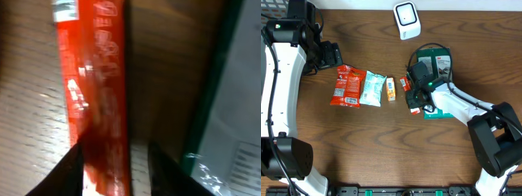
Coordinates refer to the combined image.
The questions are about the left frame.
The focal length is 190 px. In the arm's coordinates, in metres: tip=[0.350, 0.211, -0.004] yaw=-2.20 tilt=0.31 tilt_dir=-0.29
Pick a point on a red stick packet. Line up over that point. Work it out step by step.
Red stick packet: pixel (97, 71)
Going straight down, the gripper lands at: (110, 158)
Error right in the image ≈ -0.005 m
Error up in the image ≈ 0.043 m
Image right, in the arm's axes = (cos(yaw), sin(yaw)) = (cos(-2.20), sin(-2.20)) = (-0.589, -0.808)
Image up, in the arm's axes = (-sin(yaw), cos(yaw)) = (0.808, -0.589)
Move = error right × image right + error up × image up = -0.005 × (-0.589, -0.808) + 0.043 × (0.808, -0.589) = (0.038, -0.021) m
New position = tip + move = (0.350, 0.211) + (0.038, -0.021) = (0.388, 0.190) m
Length of the move = √(0.038² + (-0.021)²) = 0.043 m
Lined up before the move (within 0.02 m)? 0.043 ≥ 0.02, so no
